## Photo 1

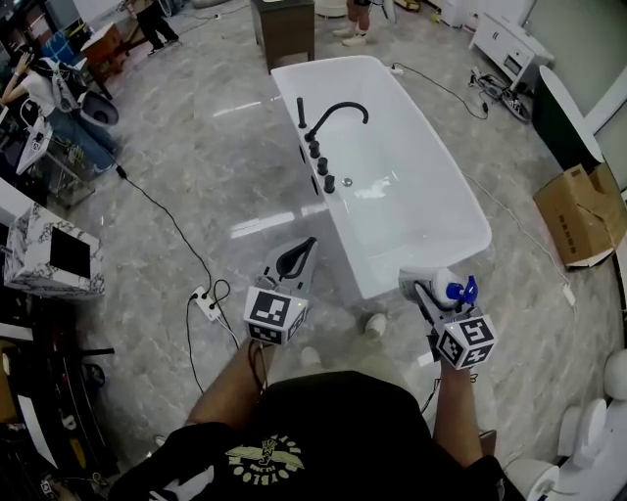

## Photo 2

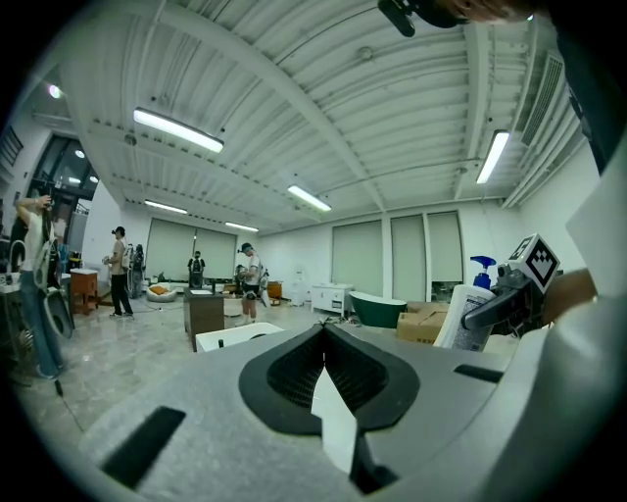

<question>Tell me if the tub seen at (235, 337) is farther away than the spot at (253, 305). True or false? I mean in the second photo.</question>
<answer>False</answer>
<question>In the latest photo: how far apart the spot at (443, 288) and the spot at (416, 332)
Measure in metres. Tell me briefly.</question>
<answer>Roughly 1.75 m in a straight line.</answer>
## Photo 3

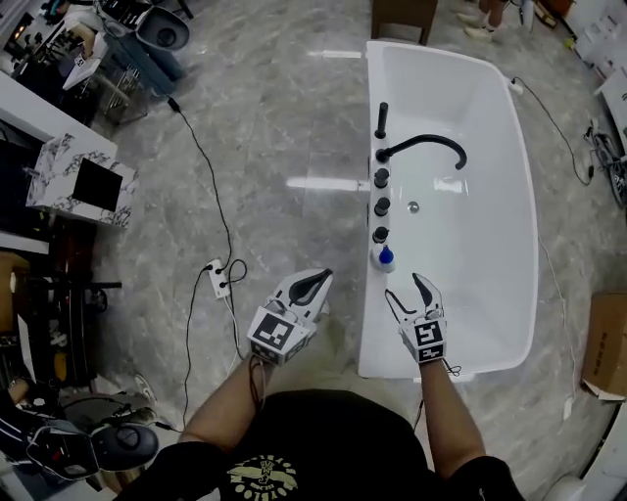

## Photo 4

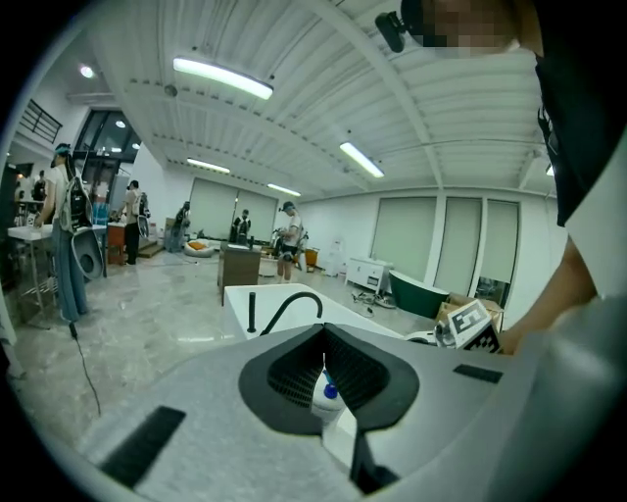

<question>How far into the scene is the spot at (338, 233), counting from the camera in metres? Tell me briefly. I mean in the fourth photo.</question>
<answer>The spot at (338, 233) sits about 4.66 m away.</answer>
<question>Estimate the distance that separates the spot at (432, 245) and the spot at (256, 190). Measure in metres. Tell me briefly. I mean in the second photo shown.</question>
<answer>~3.94 m</answer>
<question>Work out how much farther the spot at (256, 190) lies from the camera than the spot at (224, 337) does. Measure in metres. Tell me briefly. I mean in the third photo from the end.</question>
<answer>I'd say 1.67 m.</answer>
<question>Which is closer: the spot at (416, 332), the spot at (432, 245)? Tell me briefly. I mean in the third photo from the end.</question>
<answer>Should be the spot at (416, 332).</answer>
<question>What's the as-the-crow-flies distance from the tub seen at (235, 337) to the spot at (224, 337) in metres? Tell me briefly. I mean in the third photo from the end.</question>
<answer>0.09 m</answer>
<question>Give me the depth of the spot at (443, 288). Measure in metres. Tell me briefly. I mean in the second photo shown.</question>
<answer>2.61 m.</answer>
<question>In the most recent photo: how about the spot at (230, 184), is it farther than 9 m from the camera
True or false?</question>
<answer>False</answer>
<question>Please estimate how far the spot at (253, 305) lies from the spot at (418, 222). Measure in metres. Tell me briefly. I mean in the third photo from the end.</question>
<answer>Roughly 3.91 m.</answer>
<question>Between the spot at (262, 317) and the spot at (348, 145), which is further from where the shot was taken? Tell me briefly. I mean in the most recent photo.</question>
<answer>The spot at (348, 145) sits farther back.</answer>
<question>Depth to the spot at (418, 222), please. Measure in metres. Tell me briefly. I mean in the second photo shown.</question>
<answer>I'd say 3.09 m.</answer>
